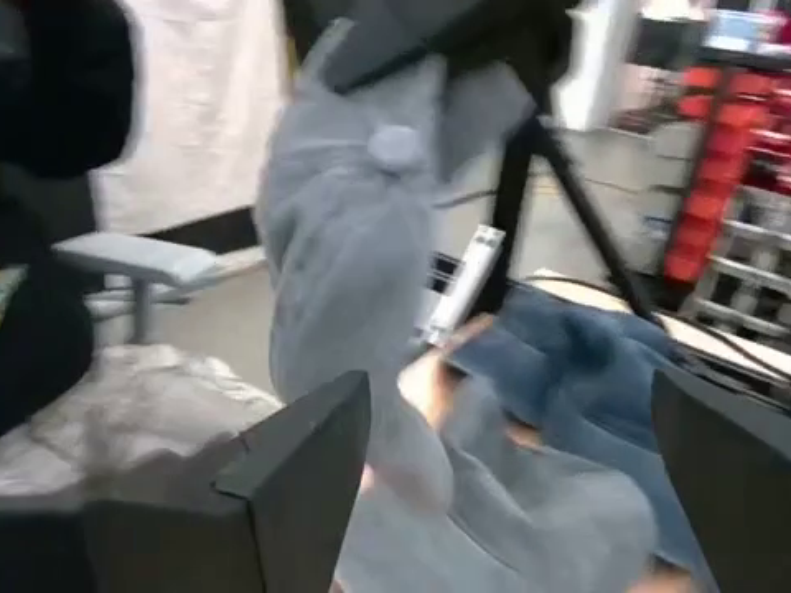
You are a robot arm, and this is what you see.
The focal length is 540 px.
<question>Homework: given the wrist camera view, must the robot's hand move up or down to point directly at the grey-blue hat near column 358, row 231?</question>
<answer>Up.</answer>
<question>Robot, how far forward along the gripper's axis is the grey-blue hat near column 358, row 231 from your fingertips (mm)?</question>
<answer>54 mm.</answer>
<question>Left or right: which way must the jaws travel to line up with the grey-blue hat near column 358, row 231?</question>
<answer>Left.</answer>
